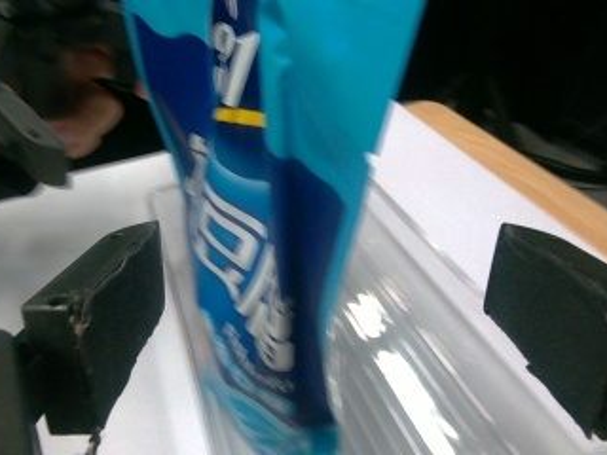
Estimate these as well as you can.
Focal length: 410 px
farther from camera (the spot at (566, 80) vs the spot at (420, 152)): The spot at (566, 80).
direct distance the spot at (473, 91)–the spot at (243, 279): 1518 mm.
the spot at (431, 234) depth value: 370 mm.
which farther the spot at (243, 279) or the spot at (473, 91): The spot at (473, 91).
